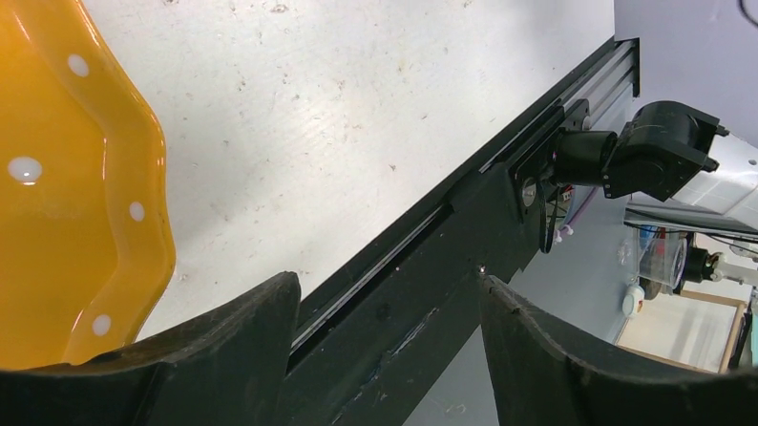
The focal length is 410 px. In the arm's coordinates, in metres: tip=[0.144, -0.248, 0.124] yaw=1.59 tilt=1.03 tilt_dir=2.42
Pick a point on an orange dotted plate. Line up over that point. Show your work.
Orange dotted plate: at (76, 192)
Going straight down, the gripper lands at: (238, 236)
Error right in the image ≈ -0.076 m
Error up in the image ≈ 0.033 m
Image right, in the arm's axes = (cos(yaw), sin(yaw)) = (cos(1.59), sin(1.59)) = (-0.019, 1.000)
Image up, in the arm's axes = (-sin(yaw), cos(yaw)) = (-1.000, -0.019)
Move = error right × image right + error up × image up = -0.076 × (-0.019, 1.000) + 0.033 × (-1.000, -0.019) = (-0.032, -0.077) m
Goal = tip + move = (0.144, -0.248) + (-0.032, -0.077) = (0.112, -0.325) m
Length of the move = √((-0.032)² + (-0.077)²) = 0.083 m
Already lined up (within 0.02 m)? 0.083 ≥ 0.02, so no
